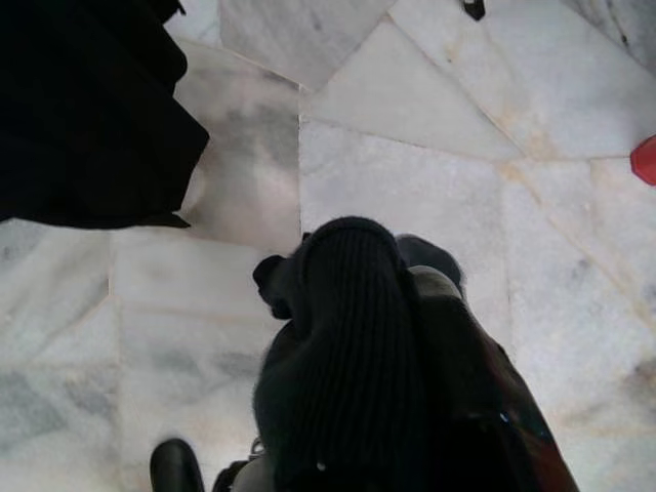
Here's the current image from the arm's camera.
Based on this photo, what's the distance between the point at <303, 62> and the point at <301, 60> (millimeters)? 4 millimeters
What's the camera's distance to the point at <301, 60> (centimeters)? 69.5 centimeters
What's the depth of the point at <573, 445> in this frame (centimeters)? 61.4 centimeters
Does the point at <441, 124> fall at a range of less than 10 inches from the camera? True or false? false
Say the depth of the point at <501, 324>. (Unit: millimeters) 639 millimeters
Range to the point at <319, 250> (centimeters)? 7.6 centimeters
